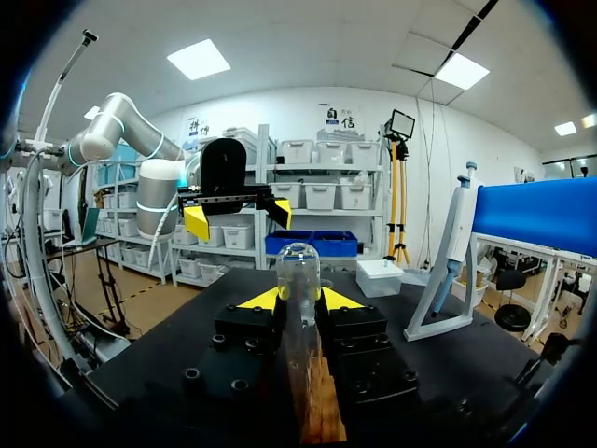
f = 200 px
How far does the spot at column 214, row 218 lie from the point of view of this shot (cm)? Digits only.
230.2

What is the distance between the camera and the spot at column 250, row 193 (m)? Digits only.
0.278

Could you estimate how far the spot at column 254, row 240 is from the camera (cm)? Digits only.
205.0

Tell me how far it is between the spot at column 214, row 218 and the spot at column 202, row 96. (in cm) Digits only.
188.2

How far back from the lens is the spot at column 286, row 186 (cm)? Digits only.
174.6

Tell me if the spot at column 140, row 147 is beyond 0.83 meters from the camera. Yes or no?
No.

